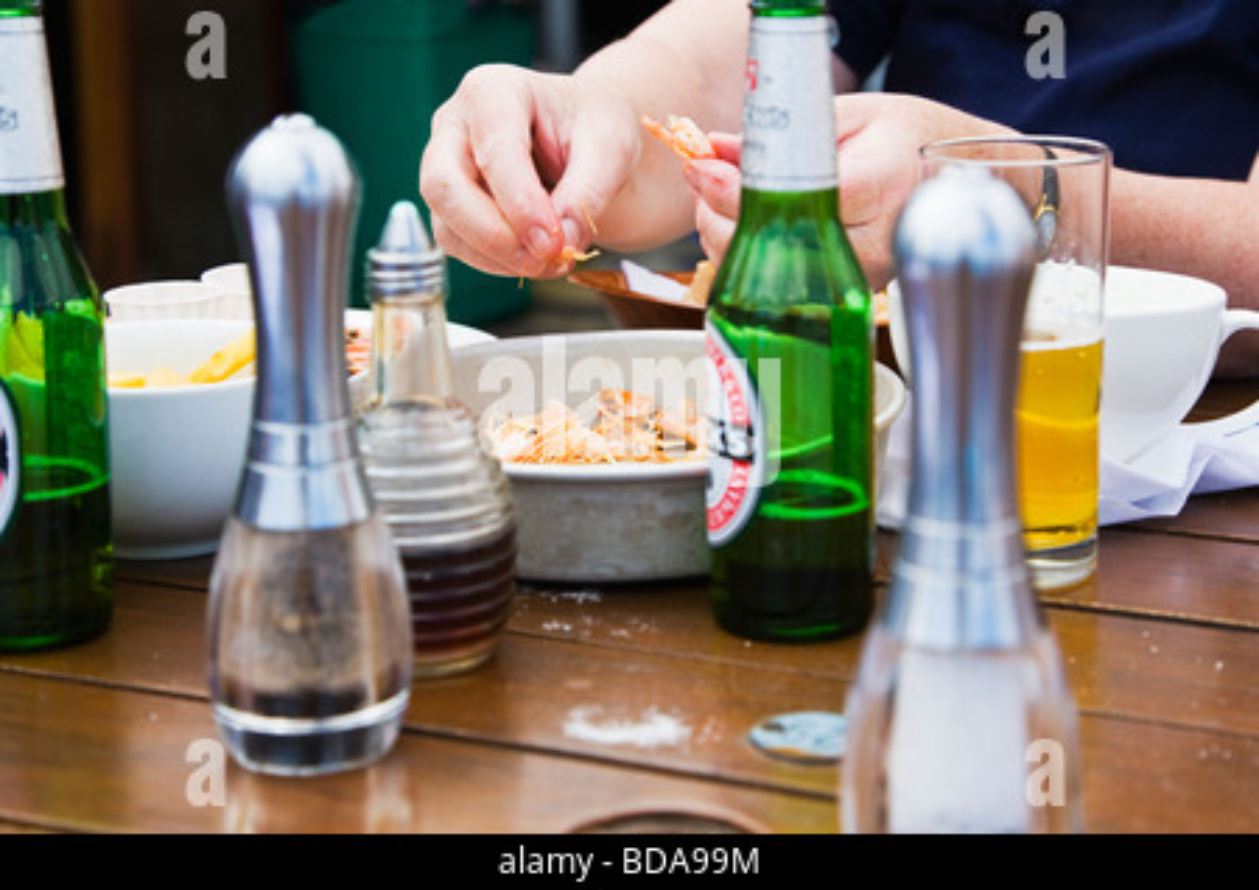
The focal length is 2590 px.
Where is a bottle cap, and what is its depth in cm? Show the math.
Pixel: (404, 258)
Endpoints: (404, 202), (407, 295)
Apparent size = √((407 - 404)² + (295 - 202)²) = 93 px
True size ≈ 2.9 cm
Distance = focal length × true size / apparent size = 2590 × 2.9 / 93 = 80.8 cm
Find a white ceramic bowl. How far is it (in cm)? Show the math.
Pixel: (611, 493)
Endpoints: (460, 393), (879, 460)
Apparent size = √((879 - 460)² + (460 - 393)²) = 424 px
True size ≈ 15.5 cm
Distance = focal length × true size / apparent size = 2590 × 15.5 / 424 = 94.7 cm
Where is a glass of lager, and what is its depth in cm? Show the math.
Pixel: (1056, 340)
Endpoints: (1044, 138), (1072, 586)
Apparent size = √((1072 - 1044)² + (586 - 138)²) = 449 px
True size ≈ 16.5 cm
Distance = focal length × true size / apparent size = 2590 × 16.5 / 449 = 95.2 cm
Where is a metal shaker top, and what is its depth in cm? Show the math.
Pixel: (300, 328)
Endpoints: (295, 116), (306, 530)
Apparent size = √((306 - 295)² + (530 - 116)²) = 414 px
True size ≈ 12.2 cm
Distance = focal length × true size / apparent size = 2590 × 12.2 / 414 = 76.3 cm
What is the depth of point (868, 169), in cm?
118.8
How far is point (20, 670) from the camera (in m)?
0.891
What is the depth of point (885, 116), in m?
1.227
